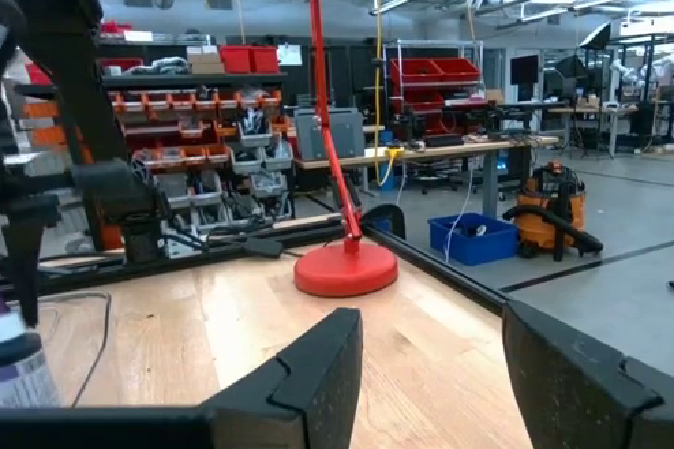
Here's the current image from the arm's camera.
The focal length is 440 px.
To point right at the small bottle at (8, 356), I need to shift 24.2 centimetres left and 10.0 centimetres down.
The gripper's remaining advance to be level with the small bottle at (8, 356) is 12.4 centimetres.
